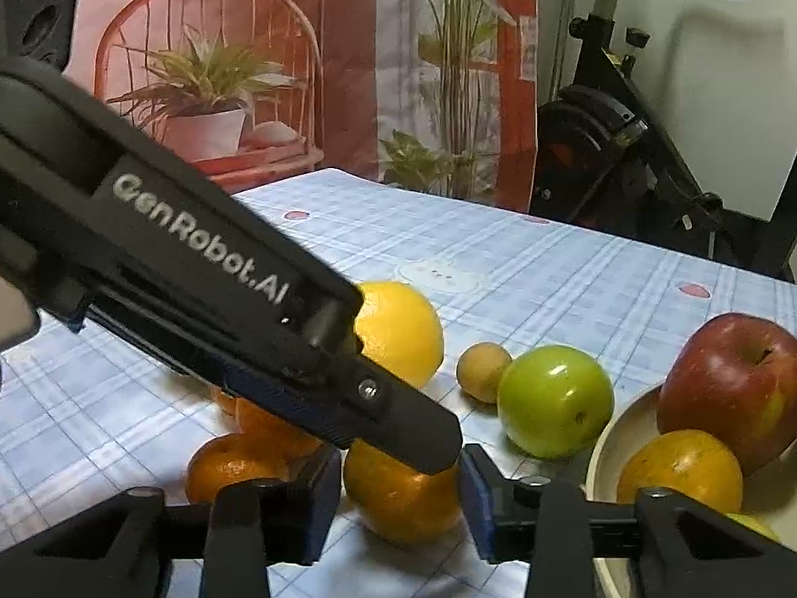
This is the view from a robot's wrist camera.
Between saying the red apple located at x=740, y=381 is on the photo's right and saying it is on the photo's left, which is the mistake, the first or the second? -> the second
Should a planner that only sees the left half of the picture be able to grasp the red apple located at x=740, y=381? -> no
Would a block dropped immediately to the image-left of the lemon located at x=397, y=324 crowd the space between the lemon and the green apple located at x=554, y=392? -> no
After mirroring the image left-to-right, would the green apple located at x=554, y=392 sit to the right or left of the lemon? -> left
